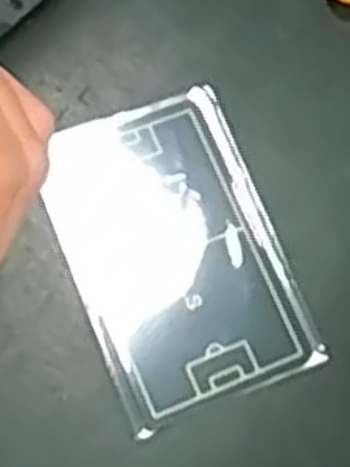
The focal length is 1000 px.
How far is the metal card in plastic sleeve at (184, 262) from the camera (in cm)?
29.5
